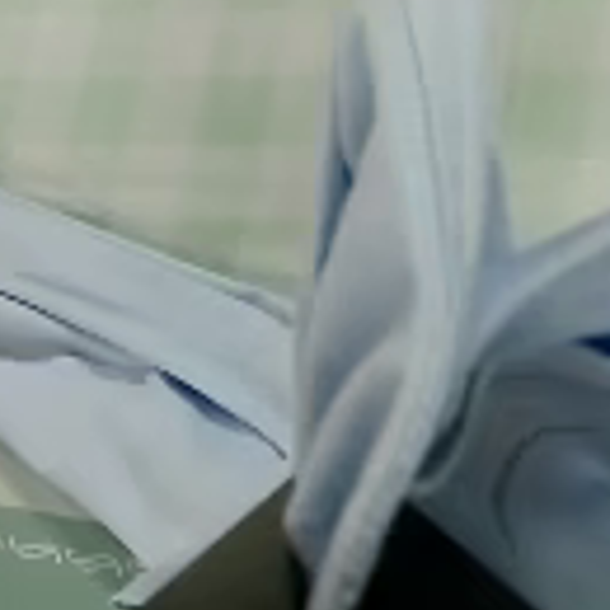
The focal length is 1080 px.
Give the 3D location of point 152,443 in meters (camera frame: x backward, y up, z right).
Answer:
(-0.503, -0.065, -0.071)

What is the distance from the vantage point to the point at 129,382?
20.45 inches

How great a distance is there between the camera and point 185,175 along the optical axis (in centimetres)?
53.8

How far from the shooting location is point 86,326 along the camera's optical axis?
52.8 centimetres

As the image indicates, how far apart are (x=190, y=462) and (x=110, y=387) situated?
0.195 feet

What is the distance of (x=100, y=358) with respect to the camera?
0.528 m

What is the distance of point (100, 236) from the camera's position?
54.5cm

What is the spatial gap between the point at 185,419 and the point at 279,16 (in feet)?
0.681

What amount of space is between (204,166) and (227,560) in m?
0.398

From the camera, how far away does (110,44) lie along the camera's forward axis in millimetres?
579

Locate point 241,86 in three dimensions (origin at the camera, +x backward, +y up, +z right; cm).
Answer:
(-53.9, 11.0, -3.2)

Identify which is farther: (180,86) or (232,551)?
(180,86)

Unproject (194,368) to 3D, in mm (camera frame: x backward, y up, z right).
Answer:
(-504, -30, -51)

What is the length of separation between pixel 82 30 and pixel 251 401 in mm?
240

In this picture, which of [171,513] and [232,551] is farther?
[171,513]

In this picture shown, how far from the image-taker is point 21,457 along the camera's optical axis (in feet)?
1.728

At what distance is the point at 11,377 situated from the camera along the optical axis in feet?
1.775

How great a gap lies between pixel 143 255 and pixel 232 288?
5.3cm

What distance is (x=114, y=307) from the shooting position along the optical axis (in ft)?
1.736

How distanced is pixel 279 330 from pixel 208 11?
0.593ft
